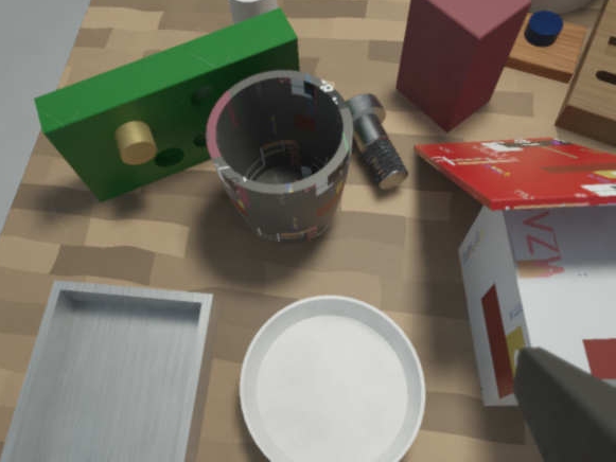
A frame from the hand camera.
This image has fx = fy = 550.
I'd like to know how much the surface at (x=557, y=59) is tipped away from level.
0 deg

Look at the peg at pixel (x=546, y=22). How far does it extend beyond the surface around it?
1cm

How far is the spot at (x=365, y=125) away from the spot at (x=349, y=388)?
16cm

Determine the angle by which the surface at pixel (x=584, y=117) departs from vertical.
1 deg

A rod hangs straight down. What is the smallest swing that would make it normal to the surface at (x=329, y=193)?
88 deg

